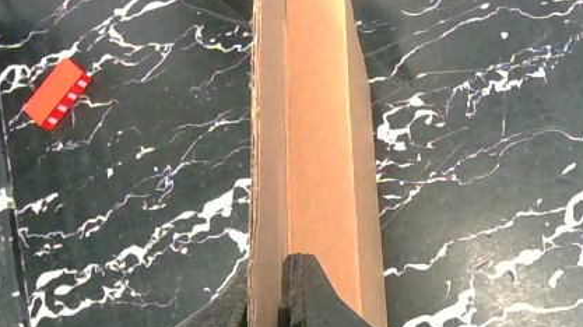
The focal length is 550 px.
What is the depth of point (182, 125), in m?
0.434
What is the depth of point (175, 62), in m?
0.451
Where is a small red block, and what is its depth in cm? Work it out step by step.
Position in the image: (67, 80)
Opposite edges: (35, 122), (78, 67)
Span in the image = √((78 - 35)² + (122 - 67)²) = 70 px
True span ≈ 5.9 cm
Depth = focal length · true span / span in the image = 550 · 5.9 / 70 = 46.4 cm
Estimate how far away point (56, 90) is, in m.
0.465
